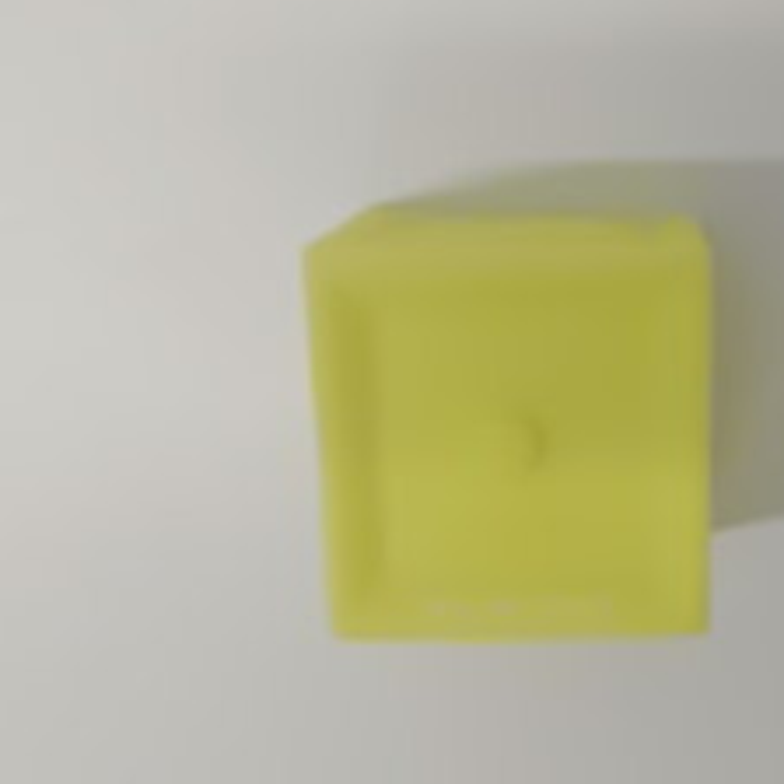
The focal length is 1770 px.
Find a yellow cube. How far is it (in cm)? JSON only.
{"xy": [516, 369], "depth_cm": 23.8}
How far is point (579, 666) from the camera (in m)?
0.30
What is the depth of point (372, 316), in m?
0.23
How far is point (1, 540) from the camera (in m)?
0.30
